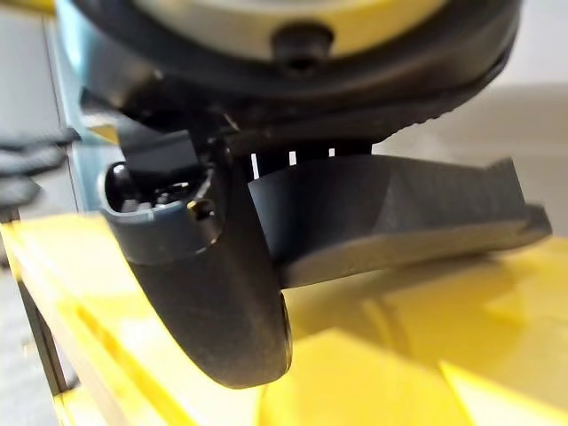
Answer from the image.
1. Quick check: how far is the spot at x=146, y=185 from the spot at x=393, y=253 in meters? Answer in JSON.
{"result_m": 0.09}
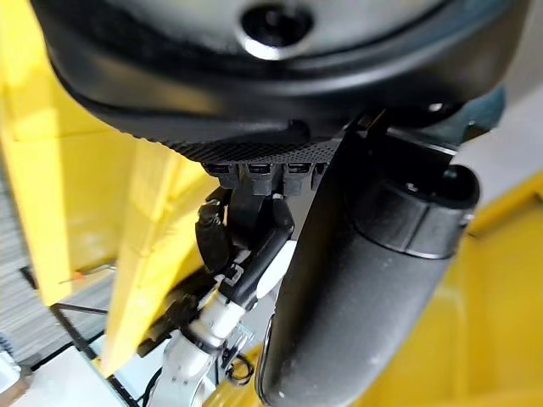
2. Quick check: how far is the spot at x=198, y=359 from the spot at x=349, y=304 in meters? Answer in JSON.
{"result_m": 0.29}
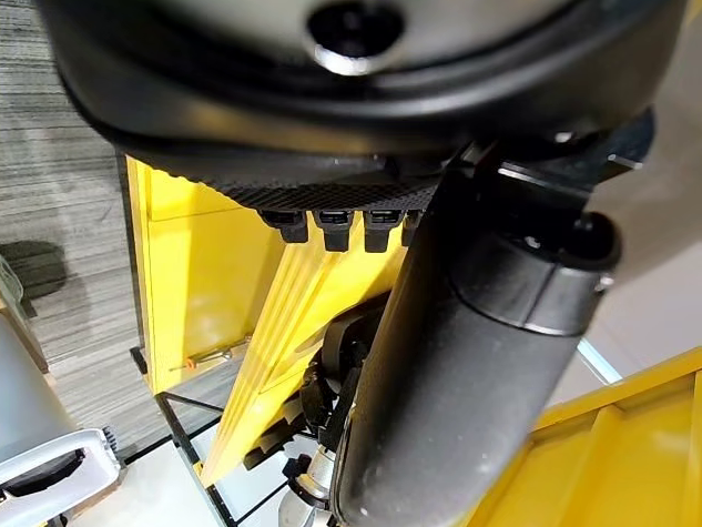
3. Quick check: how far is the spot at x=303, y=353 from the spot at x=529, y=469 in meters? Answer in JSON.
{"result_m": 0.33}
